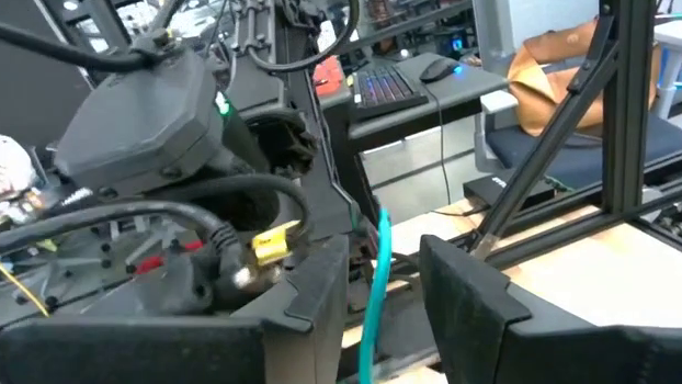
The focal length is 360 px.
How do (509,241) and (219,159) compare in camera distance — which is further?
(509,241)

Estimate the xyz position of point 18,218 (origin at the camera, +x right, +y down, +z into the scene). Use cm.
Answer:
(-143.8, 12.0, 158.5)

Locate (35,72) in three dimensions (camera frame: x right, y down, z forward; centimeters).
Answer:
(-221.6, -86.3, 259.0)

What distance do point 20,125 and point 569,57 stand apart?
3502mm

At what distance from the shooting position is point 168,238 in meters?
2.596

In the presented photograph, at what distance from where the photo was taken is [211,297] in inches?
4.31

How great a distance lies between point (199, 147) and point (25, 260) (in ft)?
11.289

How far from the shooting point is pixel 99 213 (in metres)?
0.118

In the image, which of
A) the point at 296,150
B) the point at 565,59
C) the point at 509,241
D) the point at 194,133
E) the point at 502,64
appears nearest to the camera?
the point at 194,133

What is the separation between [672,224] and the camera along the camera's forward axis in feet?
1.412

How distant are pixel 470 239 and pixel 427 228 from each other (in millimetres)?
140

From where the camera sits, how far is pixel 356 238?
15.40 inches

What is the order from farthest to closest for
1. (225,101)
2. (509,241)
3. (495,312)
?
(509,241) → (225,101) → (495,312)

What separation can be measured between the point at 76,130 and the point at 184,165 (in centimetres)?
4.5

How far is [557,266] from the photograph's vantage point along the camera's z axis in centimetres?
43.1

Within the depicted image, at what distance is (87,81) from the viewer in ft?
8.852

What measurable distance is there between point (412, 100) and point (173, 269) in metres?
0.713

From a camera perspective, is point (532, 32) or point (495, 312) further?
point (532, 32)

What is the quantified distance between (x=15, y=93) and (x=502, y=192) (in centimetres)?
342.8

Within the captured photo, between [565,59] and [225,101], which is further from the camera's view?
[565,59]

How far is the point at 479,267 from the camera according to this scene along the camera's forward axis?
0.265ft

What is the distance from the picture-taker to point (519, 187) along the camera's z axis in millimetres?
410

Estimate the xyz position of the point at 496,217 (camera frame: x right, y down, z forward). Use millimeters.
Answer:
(188, 31, 425)
